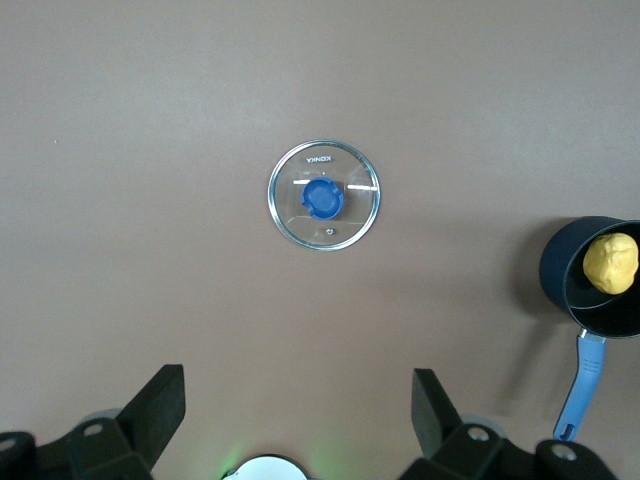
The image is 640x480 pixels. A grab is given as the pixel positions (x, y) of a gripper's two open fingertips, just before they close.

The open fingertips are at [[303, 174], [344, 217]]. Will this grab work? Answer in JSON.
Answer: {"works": true}

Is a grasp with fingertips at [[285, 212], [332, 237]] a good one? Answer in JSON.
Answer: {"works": false, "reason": "misses"}

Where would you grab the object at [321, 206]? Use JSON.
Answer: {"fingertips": [[298, 185], [346, 209]]}

